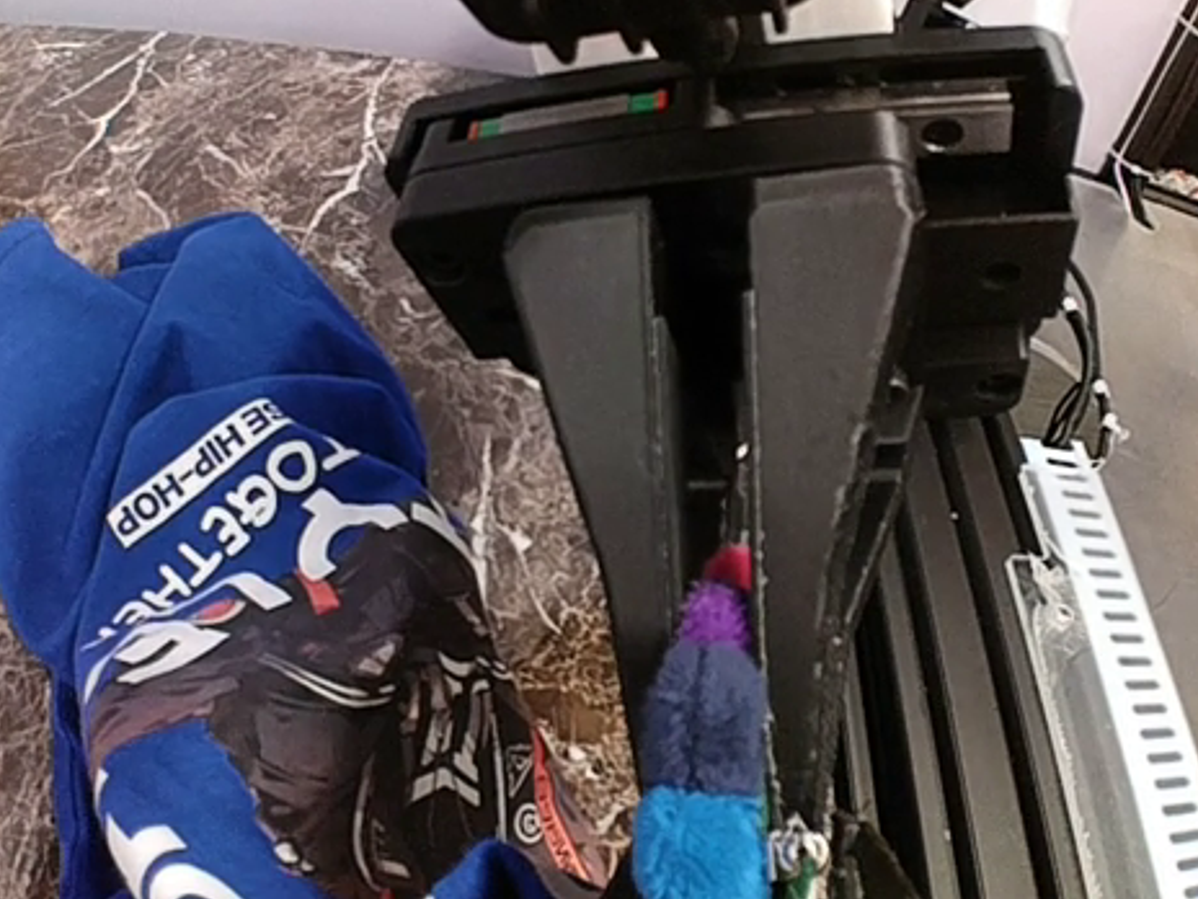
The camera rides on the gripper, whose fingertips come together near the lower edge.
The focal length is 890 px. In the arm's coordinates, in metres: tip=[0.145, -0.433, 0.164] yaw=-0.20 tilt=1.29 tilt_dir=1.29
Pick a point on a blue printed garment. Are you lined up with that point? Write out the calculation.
Blue printed garment: pixel (303, 771)
Going straight down, the gripper lands at: (739, 867)
Gap right in the picture ≈ -0.067 m
Gap up in the picture ≈ 0.026 m
Picture right, in the arm's axes = (cos(yaw), sin(yaw)) = (cos(-0.20), sin(-0.20)) = (0.980, -0.199)
Picture up, in the arm's axes = (-sin(yaw), cos(yaw)) = (0.199, 0.980)
Move = gap right × picture right + gap up × picture up = -0.067 × (0.980, -0.199) + 0.026 × (0.199, 0.980) = (-0.060, 0.039) m
Goal = tip + move = (0.145, -0.433) + (-0.060, 0.039) = (0.085, -0.394) m
Distance to move = √((-0.060)² + 0.039²) = 0.072 m
Lined up (within 0.02 m)? 0.072 ≥ 0.02, so no
